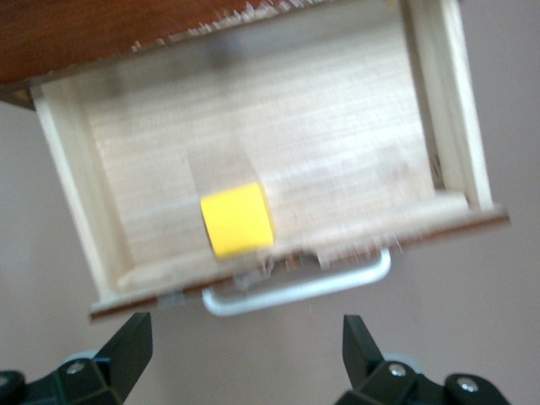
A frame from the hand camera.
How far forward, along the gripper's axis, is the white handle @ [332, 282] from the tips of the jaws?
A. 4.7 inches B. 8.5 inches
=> A.
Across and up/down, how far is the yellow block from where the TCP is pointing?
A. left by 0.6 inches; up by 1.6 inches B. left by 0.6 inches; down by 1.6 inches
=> A.
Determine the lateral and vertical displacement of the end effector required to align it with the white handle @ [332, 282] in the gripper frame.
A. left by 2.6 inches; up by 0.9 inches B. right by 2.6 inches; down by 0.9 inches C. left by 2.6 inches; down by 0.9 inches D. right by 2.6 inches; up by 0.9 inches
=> B.
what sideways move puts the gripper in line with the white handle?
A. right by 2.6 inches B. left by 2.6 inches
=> A.
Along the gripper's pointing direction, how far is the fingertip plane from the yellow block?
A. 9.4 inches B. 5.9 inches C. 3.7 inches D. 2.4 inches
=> C.
